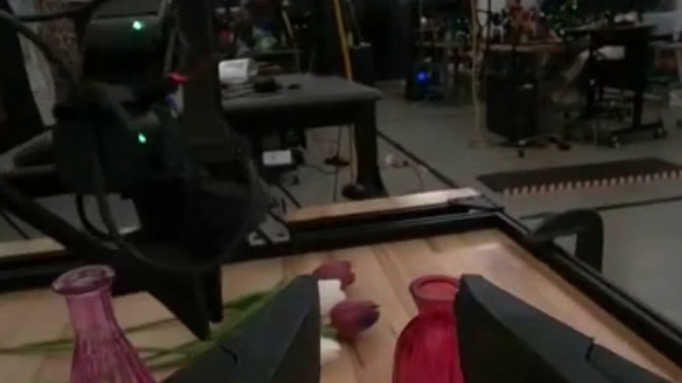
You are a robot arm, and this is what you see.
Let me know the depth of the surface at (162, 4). 42.9 cm
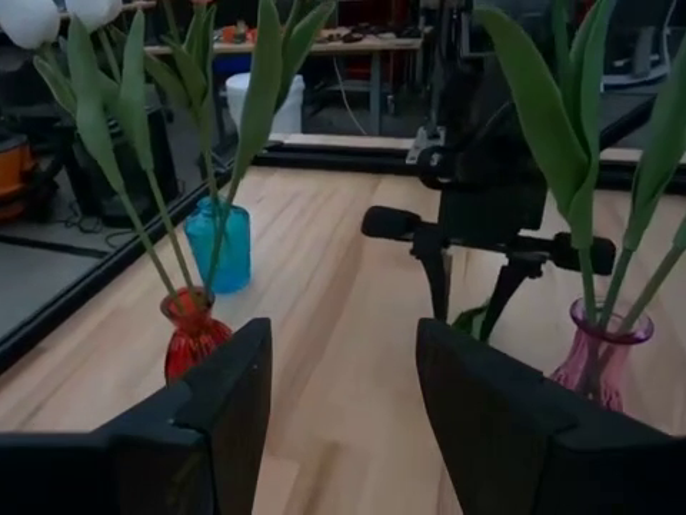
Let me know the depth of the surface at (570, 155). 19.6 cm
